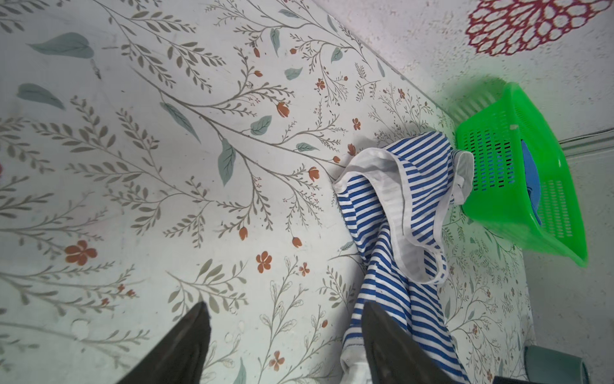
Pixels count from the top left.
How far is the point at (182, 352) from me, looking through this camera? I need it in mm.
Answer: 67 mm
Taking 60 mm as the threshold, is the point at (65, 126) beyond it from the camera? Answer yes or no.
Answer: Yes
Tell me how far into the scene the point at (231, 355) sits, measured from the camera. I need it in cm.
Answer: 16.8 cm
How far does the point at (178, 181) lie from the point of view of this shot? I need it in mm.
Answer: 165 mm
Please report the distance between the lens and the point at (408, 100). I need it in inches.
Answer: 15.7 in
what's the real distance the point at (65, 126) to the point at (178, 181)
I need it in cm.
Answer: 7.5 cm
